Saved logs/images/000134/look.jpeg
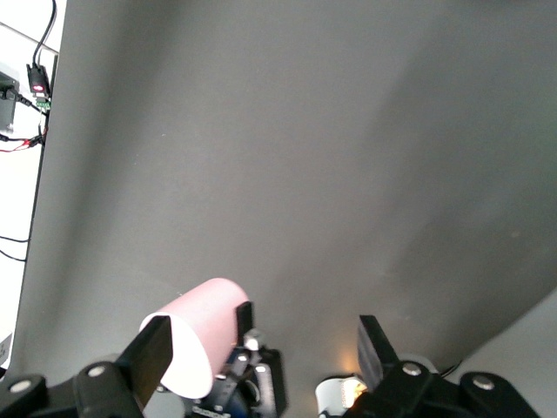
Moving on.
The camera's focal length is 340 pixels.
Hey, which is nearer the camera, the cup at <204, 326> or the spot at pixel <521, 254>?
cup at <204, 326>

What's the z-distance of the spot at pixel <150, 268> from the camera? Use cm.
89.4

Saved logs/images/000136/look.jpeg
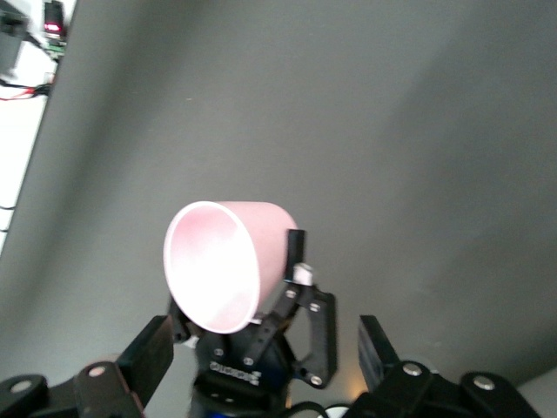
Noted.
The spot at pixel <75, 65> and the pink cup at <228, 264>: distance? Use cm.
59.6

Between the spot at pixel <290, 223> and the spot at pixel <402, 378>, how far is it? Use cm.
15.9

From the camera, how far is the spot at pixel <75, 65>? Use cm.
63.1

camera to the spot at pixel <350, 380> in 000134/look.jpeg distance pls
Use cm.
98.9

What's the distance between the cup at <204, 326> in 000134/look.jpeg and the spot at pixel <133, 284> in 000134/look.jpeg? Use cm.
72.5

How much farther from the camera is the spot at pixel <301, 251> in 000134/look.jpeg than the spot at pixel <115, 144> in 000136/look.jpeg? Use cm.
12.6

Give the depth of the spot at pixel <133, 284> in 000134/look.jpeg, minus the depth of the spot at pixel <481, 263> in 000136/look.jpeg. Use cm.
26.7

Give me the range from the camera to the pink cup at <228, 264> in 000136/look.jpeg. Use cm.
26.4

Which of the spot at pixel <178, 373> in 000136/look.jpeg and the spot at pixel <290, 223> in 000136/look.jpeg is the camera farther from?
spot at pixel <178, 373> in 000136/look.jpeg

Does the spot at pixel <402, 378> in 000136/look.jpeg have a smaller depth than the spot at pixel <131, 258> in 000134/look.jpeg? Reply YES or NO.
YES.

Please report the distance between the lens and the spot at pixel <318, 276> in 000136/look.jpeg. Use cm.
73.0

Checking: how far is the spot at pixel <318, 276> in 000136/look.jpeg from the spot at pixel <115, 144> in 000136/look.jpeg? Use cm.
50.5

